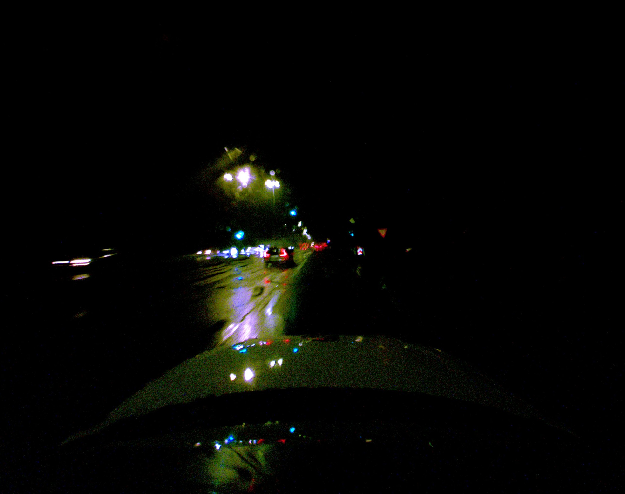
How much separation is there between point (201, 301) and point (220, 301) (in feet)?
1.51

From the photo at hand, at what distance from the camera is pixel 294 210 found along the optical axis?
2629cm

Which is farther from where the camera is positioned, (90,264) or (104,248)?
(104,248)

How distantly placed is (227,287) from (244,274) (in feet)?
11.9

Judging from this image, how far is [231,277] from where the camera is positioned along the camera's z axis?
1099cm

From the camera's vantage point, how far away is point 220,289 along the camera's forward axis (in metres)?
7.95

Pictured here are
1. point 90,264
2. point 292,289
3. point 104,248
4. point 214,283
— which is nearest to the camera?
point 292,289

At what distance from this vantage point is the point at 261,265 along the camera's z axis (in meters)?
15.5

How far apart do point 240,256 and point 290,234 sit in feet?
62.9

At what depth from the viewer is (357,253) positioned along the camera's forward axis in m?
23.2

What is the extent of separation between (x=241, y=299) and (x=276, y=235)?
44232 millimetres

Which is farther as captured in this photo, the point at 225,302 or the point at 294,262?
the point at 294,262

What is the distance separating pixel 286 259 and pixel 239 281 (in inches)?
257

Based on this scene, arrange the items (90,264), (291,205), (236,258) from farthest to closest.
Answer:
(291,205) > (236,258) > (90,264)

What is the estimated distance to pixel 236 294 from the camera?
6.99m

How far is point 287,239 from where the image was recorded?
894 cm

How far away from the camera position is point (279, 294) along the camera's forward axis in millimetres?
6991

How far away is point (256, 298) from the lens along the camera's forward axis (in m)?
6.62

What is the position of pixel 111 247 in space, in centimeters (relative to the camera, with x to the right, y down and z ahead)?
(-3304, 27, 3764)

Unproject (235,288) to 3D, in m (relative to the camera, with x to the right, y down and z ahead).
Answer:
(-2.77, 1.44, 7.94)

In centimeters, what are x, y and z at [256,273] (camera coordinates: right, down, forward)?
(-306, 140, 1188)

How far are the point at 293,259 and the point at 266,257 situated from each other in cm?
311

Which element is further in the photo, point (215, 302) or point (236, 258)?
point (236, 258)
